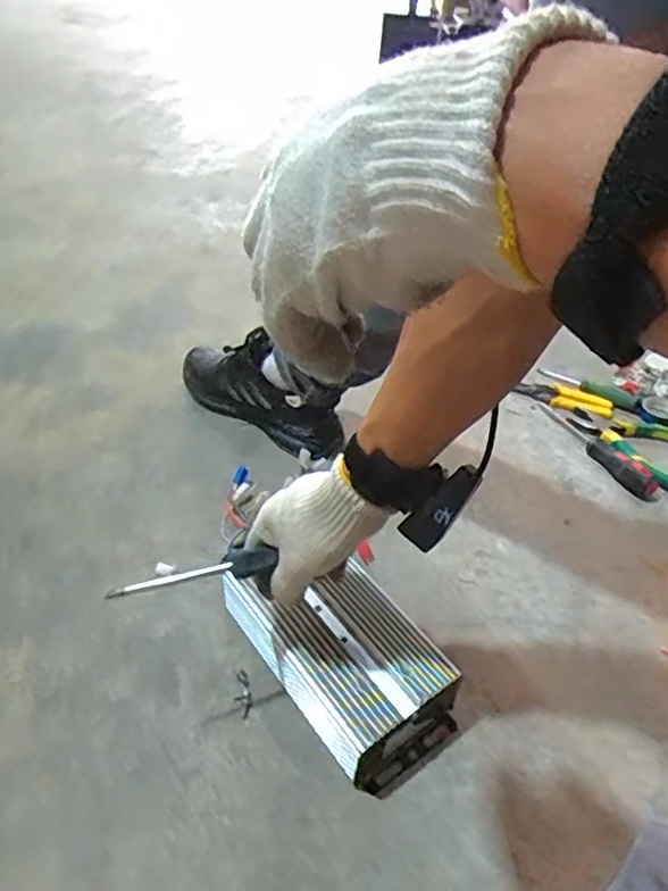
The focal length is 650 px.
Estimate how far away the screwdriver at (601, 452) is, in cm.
91.8
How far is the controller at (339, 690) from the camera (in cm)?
61.6
